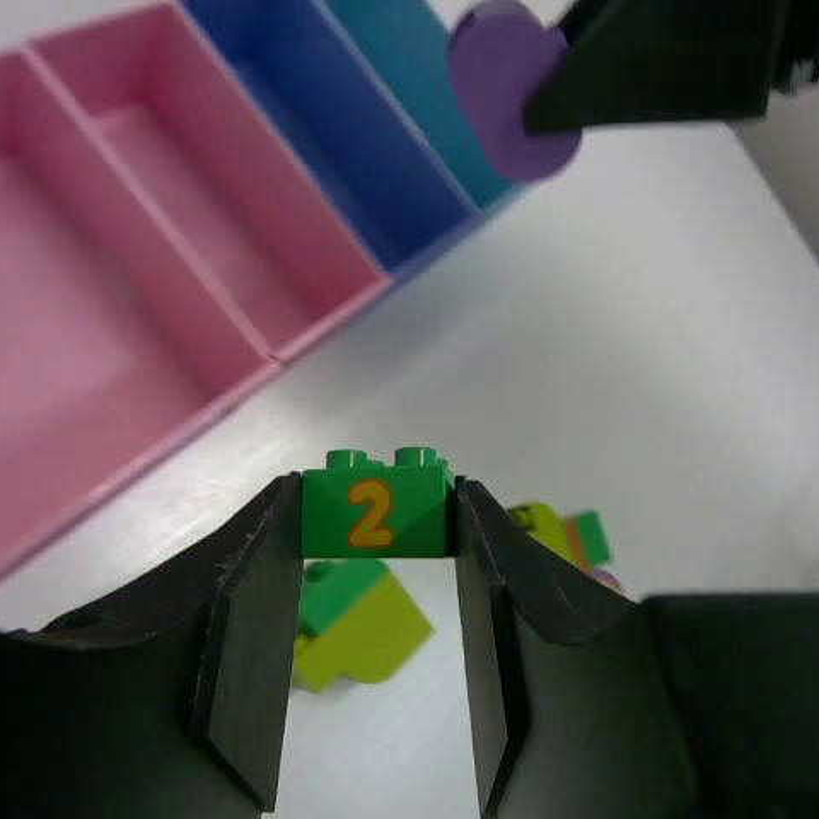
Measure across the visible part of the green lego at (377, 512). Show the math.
Real size ≈ 2.0 cm
Edges: (377, 461), (377, 557)
Apparent size = 557 − 461 = 96 px
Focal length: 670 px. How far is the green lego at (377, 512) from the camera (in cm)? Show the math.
Distance from the camera = focal length × real size ÷ apparent size = 670 × 2.0 ÷ 96 = 14.0 cm
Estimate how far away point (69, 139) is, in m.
0.284
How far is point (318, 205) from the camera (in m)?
0.322
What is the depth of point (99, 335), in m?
0.318
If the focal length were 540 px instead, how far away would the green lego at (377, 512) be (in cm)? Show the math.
Distance from the camera = focal length × real size ÷ apparent size = 540 × 2.0 ÷ 96 = 11.2 cm
